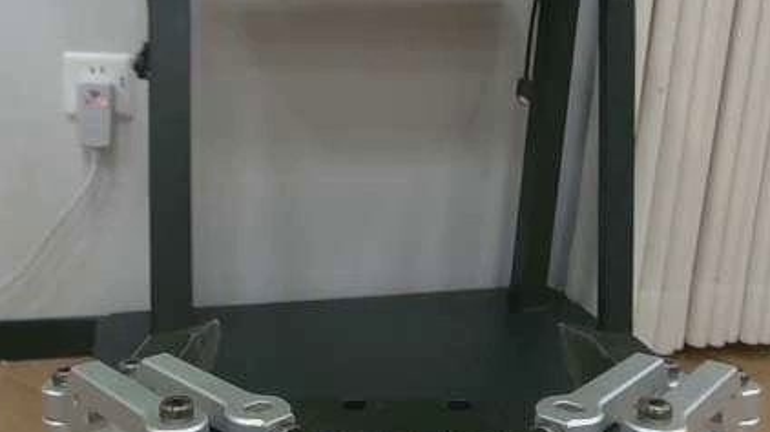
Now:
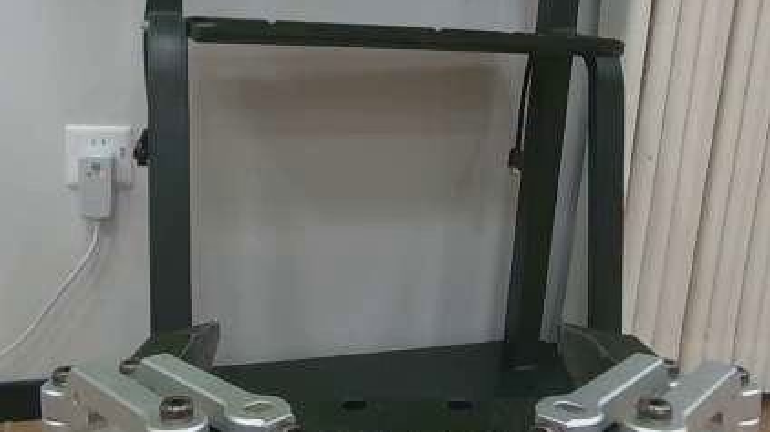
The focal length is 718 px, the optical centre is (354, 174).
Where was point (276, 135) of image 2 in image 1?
[279, 68]
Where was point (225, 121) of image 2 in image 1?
[227, 52]
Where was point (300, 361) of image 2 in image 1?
[302, 303]
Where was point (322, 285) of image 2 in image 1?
[325, 226]
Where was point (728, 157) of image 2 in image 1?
[740, 94]
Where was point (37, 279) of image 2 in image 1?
[34, 213]
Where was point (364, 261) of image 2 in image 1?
[368, 202]
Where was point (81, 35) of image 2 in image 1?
out of view
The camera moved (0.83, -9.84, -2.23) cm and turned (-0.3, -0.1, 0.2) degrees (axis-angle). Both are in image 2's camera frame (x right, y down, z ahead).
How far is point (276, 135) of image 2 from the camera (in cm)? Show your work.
Match in image 1: (279, 68)
Lens distortion: small
With the camera's turn undone = (279, 68) rotated by (0.3, 0.1, -0.2) degrees = (280, 64)
Parallax in y = 64 - 135 = -71 px
Pixels from centre = 64 - 174 = -110 px
Depth = (focal length · move down - pixels from centre · move ahead) / parallax = (718 · (-9.84) - (-110) · (-2.23)) / (-71) = (-7065.12 - 245.3) / (-71) = -7310.42 / (-71) = 103.0 cm
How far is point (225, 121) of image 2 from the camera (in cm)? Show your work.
Match in image 1: (227, 52)
Lens distortion: small
With the camera's turn undone = (227, 52) rotated by (0.3, 0.1, -0.2) degrees = (228, 49)
Parallax in y = 49 - 121 = -72 px
Pixels from centre = 49 - 174 = -125 px
Depth = (focal length · move down - pixels from centre · move ahead) / parallax = (718 · (-9.84) - (-125) · (-2.23)) / (-72) = (-7065.12 - 278.75) / (-72) = -7343.87 / (-72) = 102.0 cm
